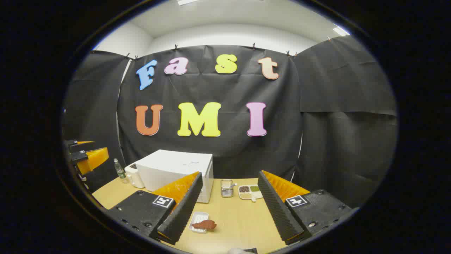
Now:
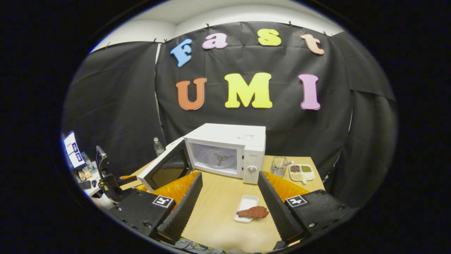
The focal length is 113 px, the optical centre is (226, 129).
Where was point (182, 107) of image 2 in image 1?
[139, 132]
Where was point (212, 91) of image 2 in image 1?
[167, 119]
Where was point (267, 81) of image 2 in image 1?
[216, 111]
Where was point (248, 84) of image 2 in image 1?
[199, 113]
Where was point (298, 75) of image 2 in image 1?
[246, 104]
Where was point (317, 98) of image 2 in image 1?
[263, 125]
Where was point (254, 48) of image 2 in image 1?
[210, 76]
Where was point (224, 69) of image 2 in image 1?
[179, 97]
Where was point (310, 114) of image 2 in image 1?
[258, 140]
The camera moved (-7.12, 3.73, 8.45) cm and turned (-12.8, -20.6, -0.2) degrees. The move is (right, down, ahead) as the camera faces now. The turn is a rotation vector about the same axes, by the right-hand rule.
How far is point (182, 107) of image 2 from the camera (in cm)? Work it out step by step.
In image 1: (139, 132)
Lens distortion: too large to triangulate
Estimated depth: about 100.8 cm
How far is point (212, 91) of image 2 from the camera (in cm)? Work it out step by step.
In image 1: (167, 119)
Lens distortion: too large to triangulate
Estimated depth: about 87.6 cm
